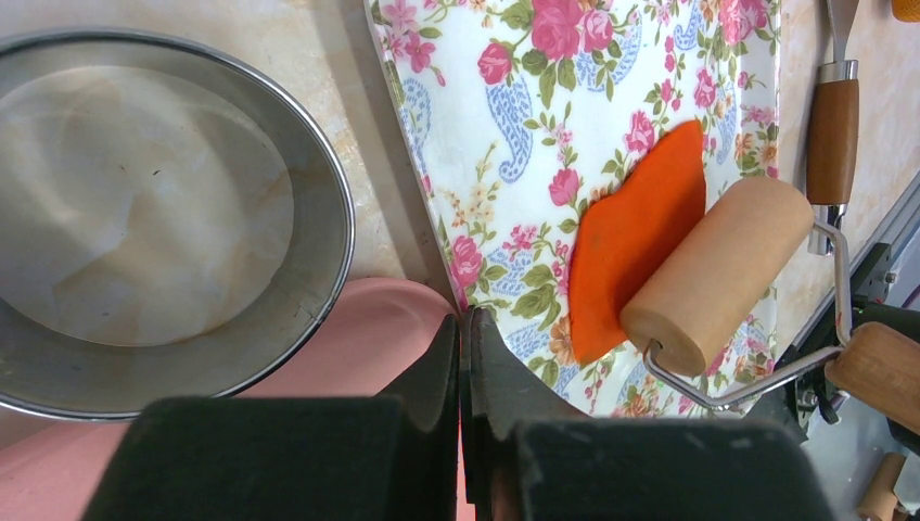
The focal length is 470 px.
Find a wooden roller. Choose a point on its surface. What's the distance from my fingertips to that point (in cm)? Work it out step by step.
Where the fingertips would meet: at (467, 321), depth ≈ 14.9 cm
Wooden roller: at (688, 309), depth ≈ 18.4 cm
Forward = object depth − fingertip depth = 18.4 − 14.9 = 3.5 cm
Right of the fingertips ≈ 8.7 cm
Down from the fingertips ≈ 0.0 cm
Straight-line distance = √(forward² + right² + down²) = √(3.5² + 8.7² + 0.0²) = 9.4 cm
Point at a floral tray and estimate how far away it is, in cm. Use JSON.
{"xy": [545, 87], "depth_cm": 16.4}
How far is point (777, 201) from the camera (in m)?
0.199
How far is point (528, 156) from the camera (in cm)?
16.7
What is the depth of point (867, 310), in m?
0.389
